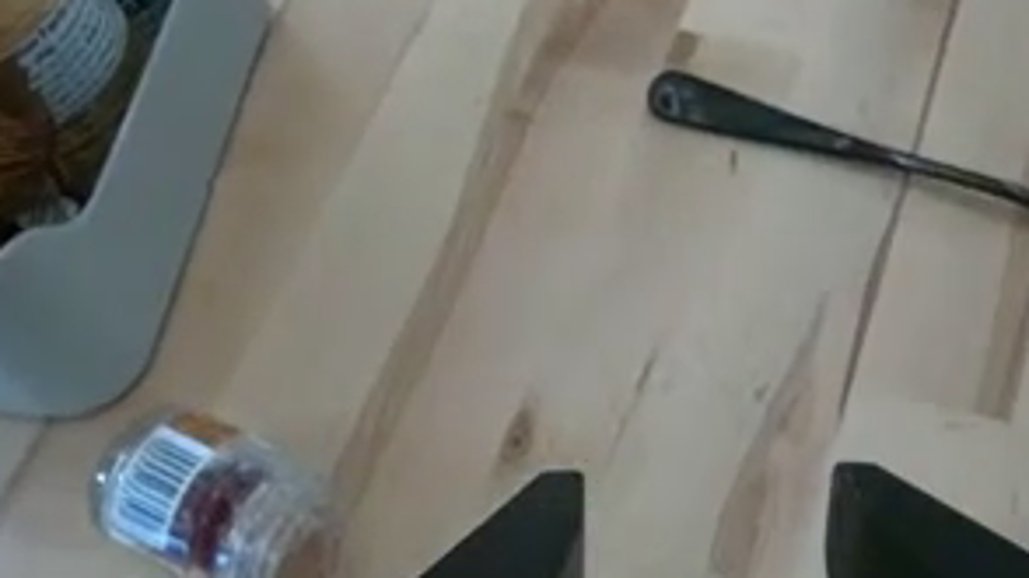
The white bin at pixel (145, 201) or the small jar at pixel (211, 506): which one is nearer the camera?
The small jar.
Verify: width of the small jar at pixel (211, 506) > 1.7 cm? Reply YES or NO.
YES.
